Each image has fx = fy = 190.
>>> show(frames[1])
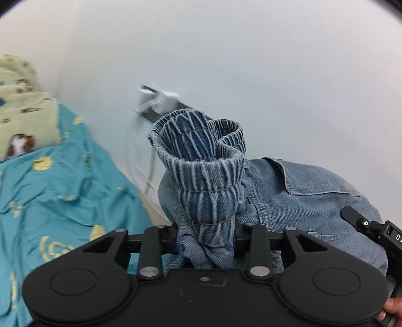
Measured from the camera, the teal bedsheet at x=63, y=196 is 11.9 in away.
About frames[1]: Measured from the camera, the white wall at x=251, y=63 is 12.8 in away.
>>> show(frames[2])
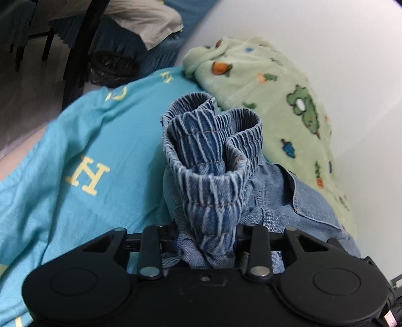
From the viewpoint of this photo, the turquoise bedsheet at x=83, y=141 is 6.8 in away.
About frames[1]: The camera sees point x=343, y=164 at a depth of 11.6 in.
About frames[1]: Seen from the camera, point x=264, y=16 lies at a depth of 10.9 in.
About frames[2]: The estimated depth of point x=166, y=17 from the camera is 19.5 in.
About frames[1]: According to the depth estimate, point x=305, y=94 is 11.7 in from the camera.
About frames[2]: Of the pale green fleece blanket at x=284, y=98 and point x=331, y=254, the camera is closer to point x=331, y=254.
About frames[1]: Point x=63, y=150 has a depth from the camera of 15.5 in.
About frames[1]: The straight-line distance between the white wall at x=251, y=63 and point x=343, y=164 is 10.7 in.
